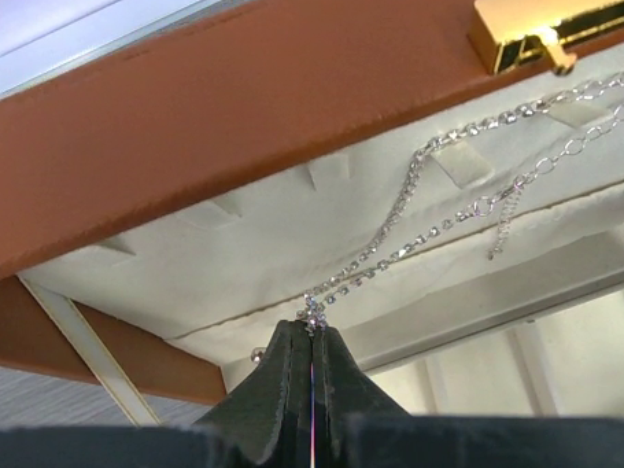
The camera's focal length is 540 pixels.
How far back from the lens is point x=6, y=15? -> 31.0 cm
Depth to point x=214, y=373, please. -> 22.4 cm
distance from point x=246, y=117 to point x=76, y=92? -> 2.6 cm
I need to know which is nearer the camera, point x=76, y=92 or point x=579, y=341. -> point x=76, y=92
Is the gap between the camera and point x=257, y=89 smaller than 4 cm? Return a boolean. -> false
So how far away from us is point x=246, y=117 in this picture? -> 7.5 cm
